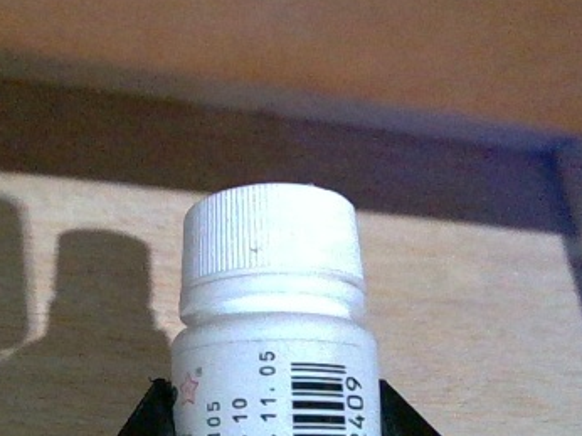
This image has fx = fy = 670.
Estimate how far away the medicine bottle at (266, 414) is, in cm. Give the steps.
Physical size ~ 2.7 cm
Edge pixels: (174, 414), (380, 414)
Size in pixels = 380 - 174 = 206 px
Distance from the camera = focal length * physical size / size in pixels = 670 * 2.7 / 206 = 8.8 cm
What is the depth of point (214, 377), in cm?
8.4
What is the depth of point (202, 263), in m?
0.093
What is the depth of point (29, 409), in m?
0.175
